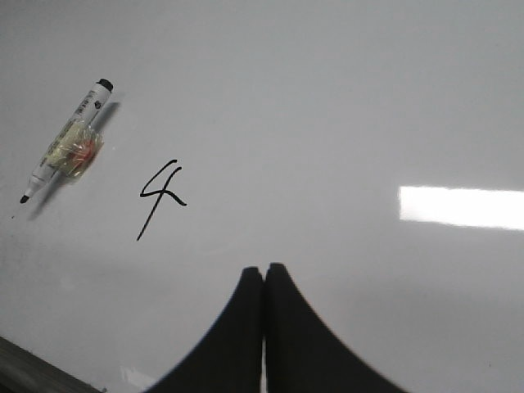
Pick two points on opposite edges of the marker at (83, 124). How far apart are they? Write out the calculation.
Real size ≈ 12.1 cm
Endpoints: (35, 192), (112, 85)
Apparent size = √((112 - 35)² + (192 - 85)²) = 132 px
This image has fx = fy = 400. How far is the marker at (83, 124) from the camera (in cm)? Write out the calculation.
Depth = focal length · real size / apparent size = 400 · 12.1 / 132 = 36.7 cm
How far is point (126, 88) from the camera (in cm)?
41.0
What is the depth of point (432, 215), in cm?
22.3
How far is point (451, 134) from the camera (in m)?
0.241
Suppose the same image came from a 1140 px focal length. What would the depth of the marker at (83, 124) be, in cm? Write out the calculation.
Depth = focal length · real size / apparent size = 1140 · 12.1 / 132 = 104.5 cm
